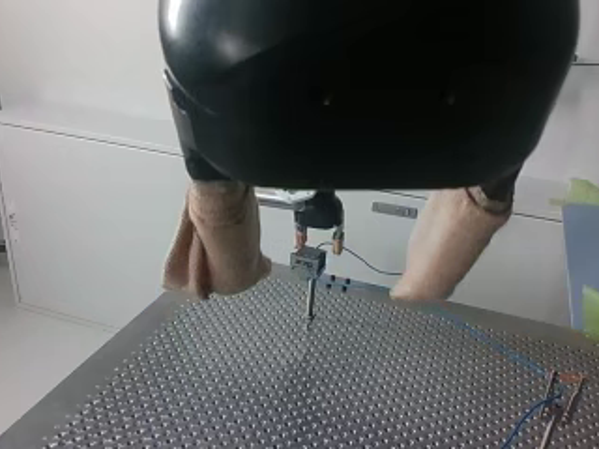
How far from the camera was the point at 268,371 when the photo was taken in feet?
2.62

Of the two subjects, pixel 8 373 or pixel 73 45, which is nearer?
pixel 8 373

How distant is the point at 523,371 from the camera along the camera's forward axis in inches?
33.29

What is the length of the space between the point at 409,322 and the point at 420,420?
23.1 centimetres

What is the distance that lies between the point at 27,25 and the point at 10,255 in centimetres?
76.7

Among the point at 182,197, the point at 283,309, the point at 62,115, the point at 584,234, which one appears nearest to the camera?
the point at 283,309

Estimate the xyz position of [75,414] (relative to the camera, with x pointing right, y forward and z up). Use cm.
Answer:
(-27.4, 69.6, -23.3)

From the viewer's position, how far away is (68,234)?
184.9 cm

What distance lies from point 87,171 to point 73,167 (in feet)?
0.15

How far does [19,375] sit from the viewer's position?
1.71 metres

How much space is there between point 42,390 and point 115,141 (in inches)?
29.83

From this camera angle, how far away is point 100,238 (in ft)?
5.94

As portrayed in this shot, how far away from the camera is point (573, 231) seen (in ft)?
4.09

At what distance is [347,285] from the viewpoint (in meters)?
1.04

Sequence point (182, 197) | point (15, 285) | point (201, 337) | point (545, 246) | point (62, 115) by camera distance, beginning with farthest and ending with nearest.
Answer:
point (15, 285) → point (62, 115) → point (182, 197) → point (545, 246) → point (201, 337)

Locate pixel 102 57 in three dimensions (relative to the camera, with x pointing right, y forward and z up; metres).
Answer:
(-0.625, 1.829, 0.529)

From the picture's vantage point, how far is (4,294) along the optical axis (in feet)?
6.92

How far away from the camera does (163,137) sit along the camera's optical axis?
5.497ft

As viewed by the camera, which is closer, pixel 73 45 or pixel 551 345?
pixel 551 345

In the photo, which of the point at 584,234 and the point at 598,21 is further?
the point at 598,21

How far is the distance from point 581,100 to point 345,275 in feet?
2.48

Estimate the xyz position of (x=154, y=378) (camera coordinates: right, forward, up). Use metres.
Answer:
(-0.196, 0.767, -0.209)

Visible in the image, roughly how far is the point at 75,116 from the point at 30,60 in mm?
287
